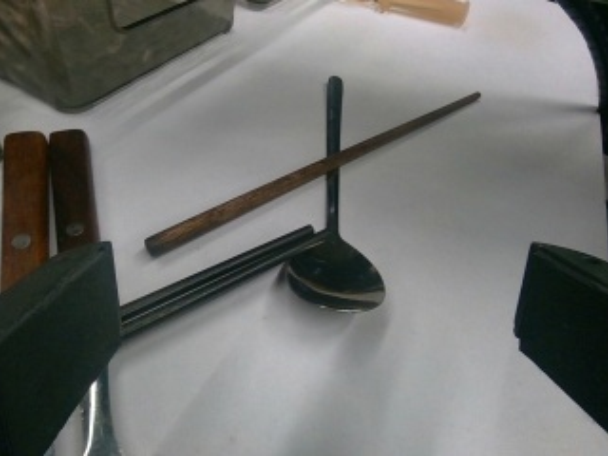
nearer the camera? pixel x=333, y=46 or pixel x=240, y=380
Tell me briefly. That would be pixel x=240, y=380.
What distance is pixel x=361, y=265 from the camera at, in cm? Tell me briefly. I'd estimate 16.6cm.
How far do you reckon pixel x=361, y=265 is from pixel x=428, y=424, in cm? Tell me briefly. Estimated: 6.0cm.
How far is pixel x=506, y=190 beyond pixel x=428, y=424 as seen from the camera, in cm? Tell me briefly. About 9.6cm further away.
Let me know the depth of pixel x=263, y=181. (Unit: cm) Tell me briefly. 20.0cm from the camera.
